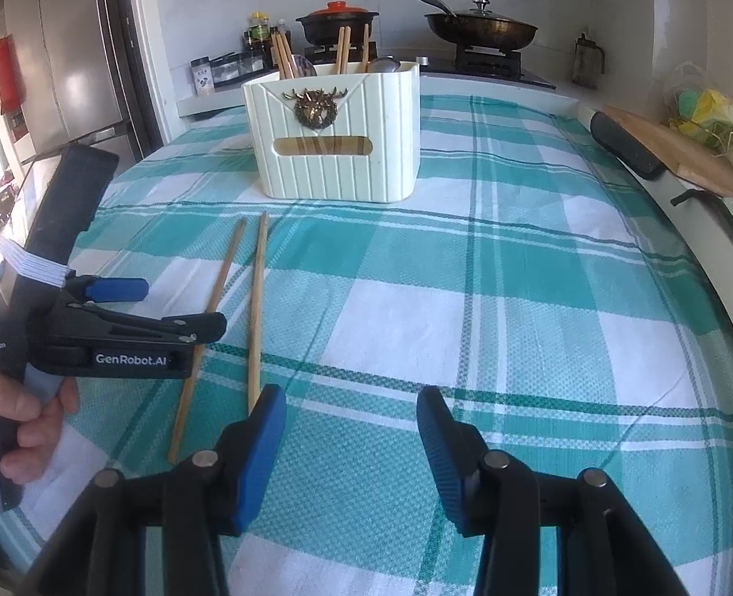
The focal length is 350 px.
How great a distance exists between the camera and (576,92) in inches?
25.12

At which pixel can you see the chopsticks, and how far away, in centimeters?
[257, 305], 22.2 centimeters

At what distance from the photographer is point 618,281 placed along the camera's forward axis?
22.5 centimetres

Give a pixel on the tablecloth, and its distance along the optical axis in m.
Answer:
(524, 277), 0.235 m

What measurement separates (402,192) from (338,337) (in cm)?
17.4

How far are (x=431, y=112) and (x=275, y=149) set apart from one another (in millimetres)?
396

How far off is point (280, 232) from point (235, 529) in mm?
258

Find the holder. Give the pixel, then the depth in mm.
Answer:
[336, 131], 277 mm

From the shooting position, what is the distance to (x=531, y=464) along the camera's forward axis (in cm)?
13.9

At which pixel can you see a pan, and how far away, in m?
[479, 30], 0.639 m

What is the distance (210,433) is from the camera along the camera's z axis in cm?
15.8

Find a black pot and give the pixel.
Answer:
(339,24)

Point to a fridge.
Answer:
[69, 53]

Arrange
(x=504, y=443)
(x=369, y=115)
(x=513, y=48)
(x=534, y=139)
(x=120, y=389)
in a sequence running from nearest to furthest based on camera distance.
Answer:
(x=504, y=443)
(x=120, y=389)
(x=369, y=115)
(x=534, y=139)
(x=513, y=48)

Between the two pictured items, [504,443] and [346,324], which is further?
[346,324]

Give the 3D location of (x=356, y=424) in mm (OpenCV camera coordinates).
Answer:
(-4, 62, 163)

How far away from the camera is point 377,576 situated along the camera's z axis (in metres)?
0.107

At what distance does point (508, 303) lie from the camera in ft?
0.710

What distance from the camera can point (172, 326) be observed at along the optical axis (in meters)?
0.162

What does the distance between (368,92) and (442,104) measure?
0.455 meters

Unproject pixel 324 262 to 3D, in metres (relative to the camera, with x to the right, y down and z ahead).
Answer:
(-0.032, -0.026, 0.256)

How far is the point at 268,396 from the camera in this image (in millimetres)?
109

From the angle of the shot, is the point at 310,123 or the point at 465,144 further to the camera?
the point at 465,144
